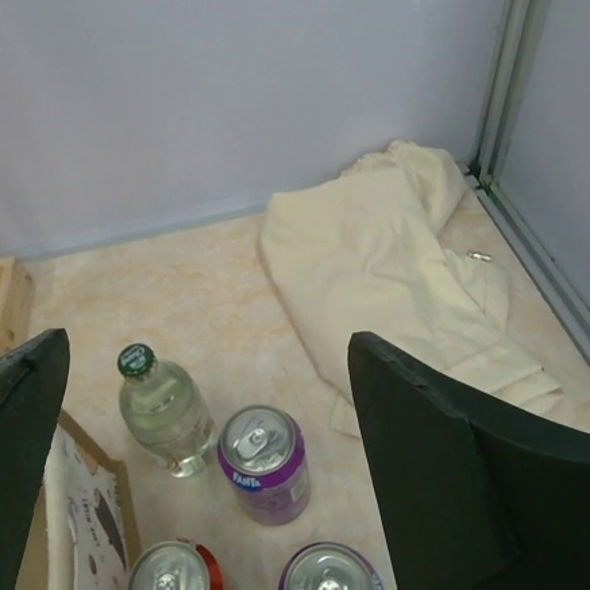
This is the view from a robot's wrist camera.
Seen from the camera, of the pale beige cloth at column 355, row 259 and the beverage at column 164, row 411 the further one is the pale beige cloth.
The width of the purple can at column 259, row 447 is 59mm.
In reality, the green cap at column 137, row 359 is 26mm wide.
